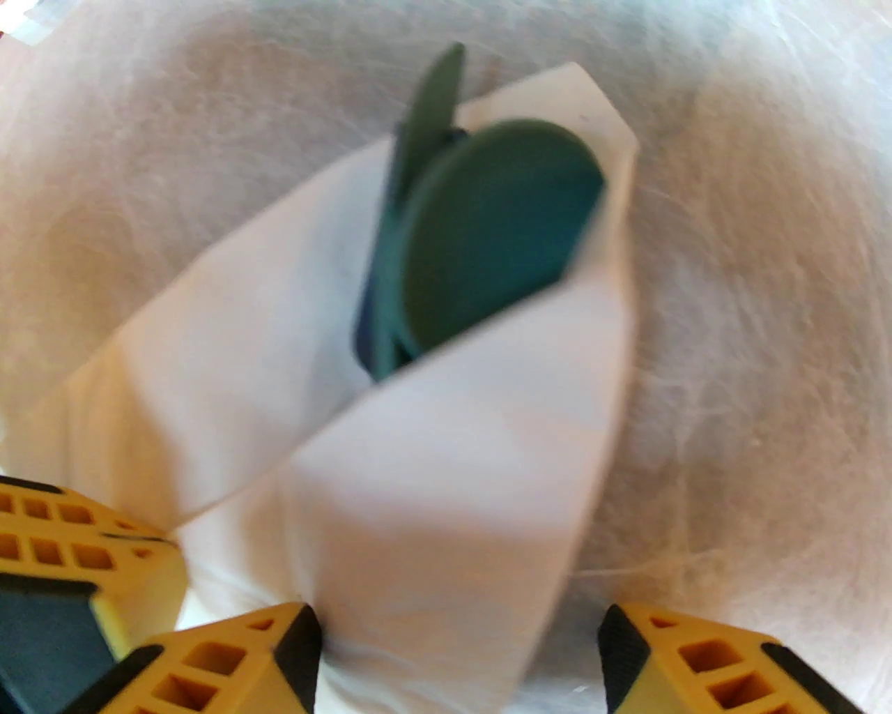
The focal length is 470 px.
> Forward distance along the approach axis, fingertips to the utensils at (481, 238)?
0.7 inches
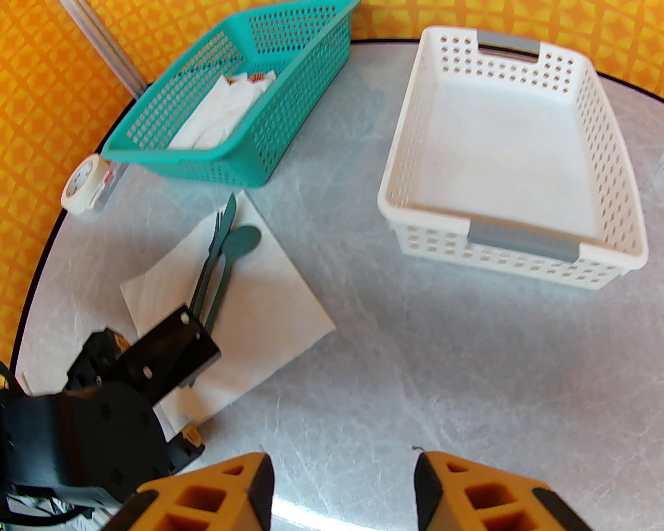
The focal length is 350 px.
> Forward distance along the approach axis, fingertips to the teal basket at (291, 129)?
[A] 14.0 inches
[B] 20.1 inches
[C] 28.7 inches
A
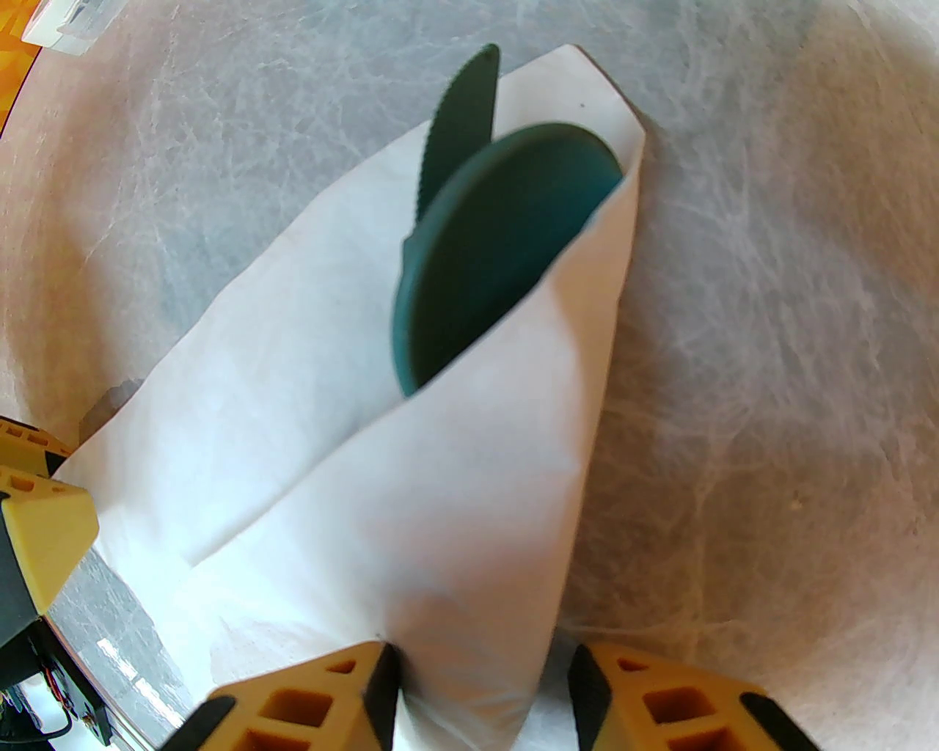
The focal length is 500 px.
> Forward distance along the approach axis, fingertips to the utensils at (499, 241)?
0.4 inches
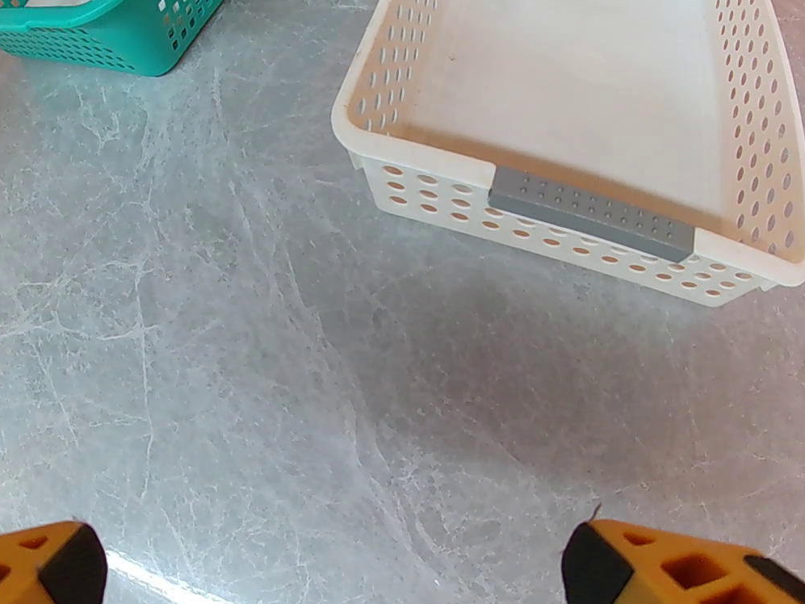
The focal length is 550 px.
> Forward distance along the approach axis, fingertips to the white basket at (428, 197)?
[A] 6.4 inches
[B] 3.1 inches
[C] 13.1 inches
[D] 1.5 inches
A
